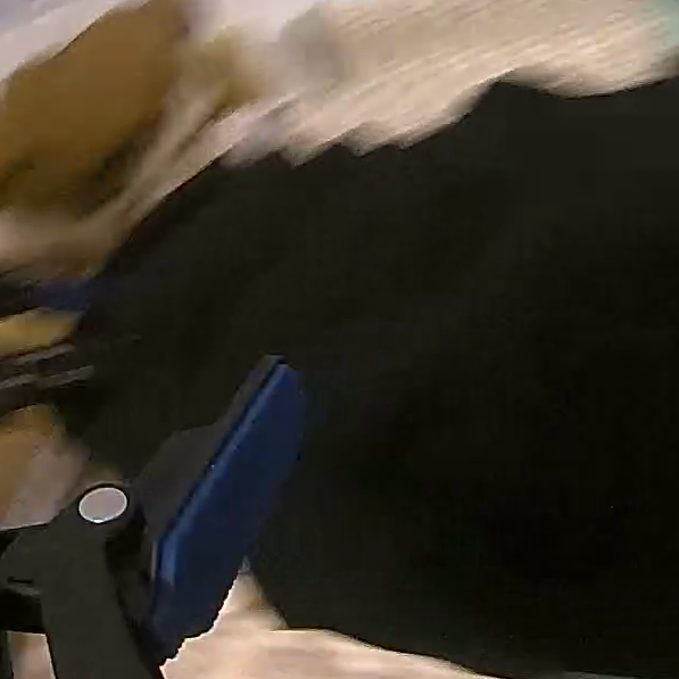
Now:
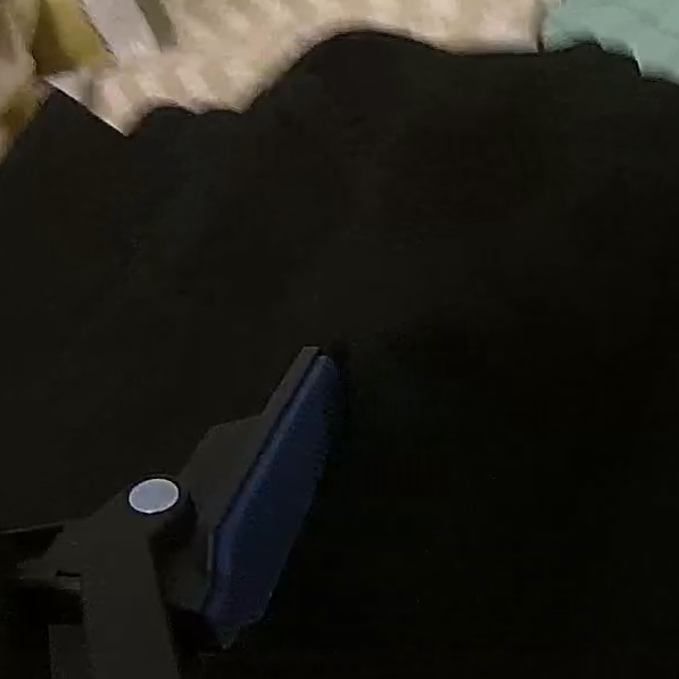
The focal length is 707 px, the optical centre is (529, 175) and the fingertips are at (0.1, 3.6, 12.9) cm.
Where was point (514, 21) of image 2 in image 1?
[646, 66]
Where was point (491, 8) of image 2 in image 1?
[628, 55]
